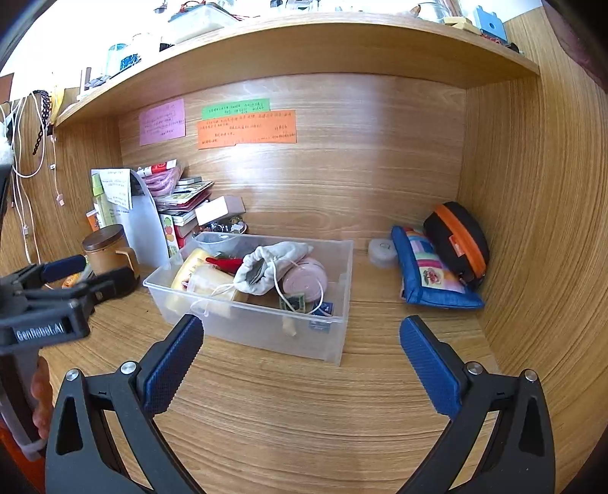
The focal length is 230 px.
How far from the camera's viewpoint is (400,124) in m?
0.342

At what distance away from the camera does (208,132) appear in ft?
1.337

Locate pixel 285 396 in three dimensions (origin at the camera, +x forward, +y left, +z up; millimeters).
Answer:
(209, 14, -148)

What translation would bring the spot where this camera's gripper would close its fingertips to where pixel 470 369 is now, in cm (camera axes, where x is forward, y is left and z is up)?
(-7.0, -5.9, -0.5)

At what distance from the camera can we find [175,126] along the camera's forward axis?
1.327 feet

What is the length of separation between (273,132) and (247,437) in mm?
455

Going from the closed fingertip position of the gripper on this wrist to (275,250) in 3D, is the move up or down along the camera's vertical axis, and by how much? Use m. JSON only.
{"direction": "up", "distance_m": 0.039}

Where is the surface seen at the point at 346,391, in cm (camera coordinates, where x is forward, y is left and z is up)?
(21.2, -4.9, -14.5)

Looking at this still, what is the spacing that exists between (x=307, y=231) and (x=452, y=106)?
1.268 ft

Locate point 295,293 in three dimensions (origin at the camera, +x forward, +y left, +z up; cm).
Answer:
(31.3, 0.6, -5.5)

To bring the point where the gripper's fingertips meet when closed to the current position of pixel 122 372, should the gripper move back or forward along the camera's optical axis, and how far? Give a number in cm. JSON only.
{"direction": "back", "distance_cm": 7.3}

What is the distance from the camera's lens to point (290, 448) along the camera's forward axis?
0.157 metres

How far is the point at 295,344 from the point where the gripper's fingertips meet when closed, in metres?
0.128

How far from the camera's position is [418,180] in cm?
38.3

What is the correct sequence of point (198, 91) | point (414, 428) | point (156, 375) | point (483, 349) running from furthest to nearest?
point (198, 91) → point (483, 349) → point (414, 428) → point (156, 375)

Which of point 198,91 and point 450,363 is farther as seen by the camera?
point 198,91

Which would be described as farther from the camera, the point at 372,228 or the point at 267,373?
the point at 372,228

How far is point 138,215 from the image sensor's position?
38.2 centimetres

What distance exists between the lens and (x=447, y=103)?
29.6 cm

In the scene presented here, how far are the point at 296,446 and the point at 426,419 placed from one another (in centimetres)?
13.2

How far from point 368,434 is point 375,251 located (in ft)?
1.036

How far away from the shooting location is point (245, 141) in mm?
408

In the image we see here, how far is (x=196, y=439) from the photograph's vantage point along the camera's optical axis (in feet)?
0.508

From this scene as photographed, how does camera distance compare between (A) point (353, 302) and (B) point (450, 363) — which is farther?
(A) point (353, 302)

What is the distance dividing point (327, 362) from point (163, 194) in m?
0.399

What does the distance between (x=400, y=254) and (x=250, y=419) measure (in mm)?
318

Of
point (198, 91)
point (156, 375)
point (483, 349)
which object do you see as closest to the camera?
point (156, 375)
